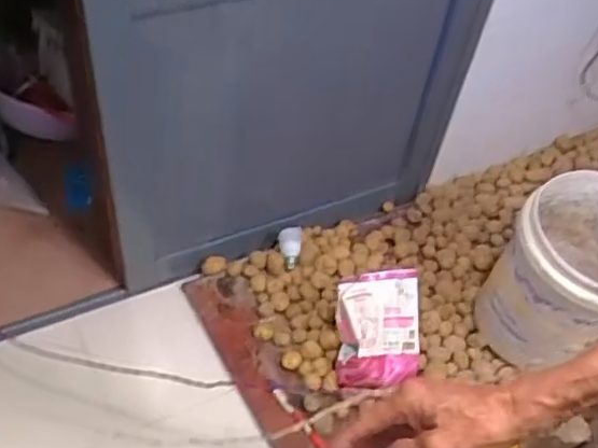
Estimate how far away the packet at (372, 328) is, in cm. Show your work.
Opposite edges: (377, 271), (377, 388)
Real size: about 24.2 cm
Size in the image = 388 - 271 = 117 px
Focal length: about 680 px
Distance = focal length * real size / size in the image = 680 * 24.2 / 117 = 140.6 cm
